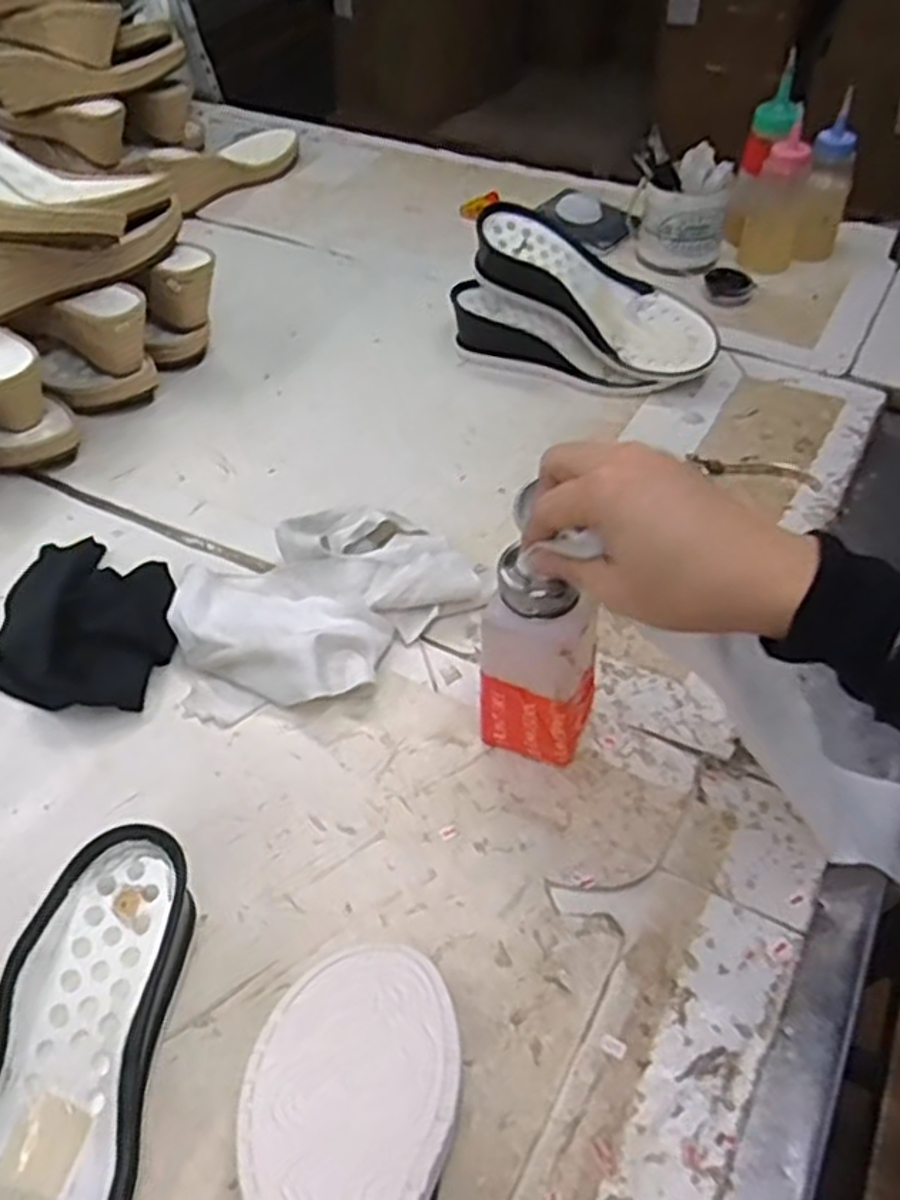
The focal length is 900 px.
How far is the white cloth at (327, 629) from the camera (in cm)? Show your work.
Edge pixels: (174, 657), (487, 574)
Physical size: about 20.7 cm
Apparent size = sqrt((487 - 174)^2 + (657 - 574)^2) = 324 px
Depth = focal length * physical size / apparent size = 900 * 20.7 / 324 = 57.5 cm
